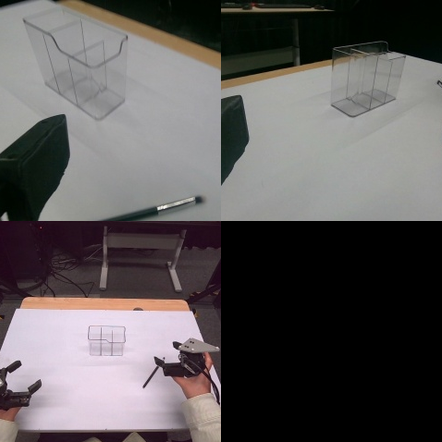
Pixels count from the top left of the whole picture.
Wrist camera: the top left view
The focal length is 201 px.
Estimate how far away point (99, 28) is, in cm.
25.6
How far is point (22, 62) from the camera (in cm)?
36.6
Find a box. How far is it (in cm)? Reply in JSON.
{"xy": [77, 59], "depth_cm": 22.3}
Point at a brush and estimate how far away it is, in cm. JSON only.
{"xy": [156, 210], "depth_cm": 19.7}
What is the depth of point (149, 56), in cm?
40.0
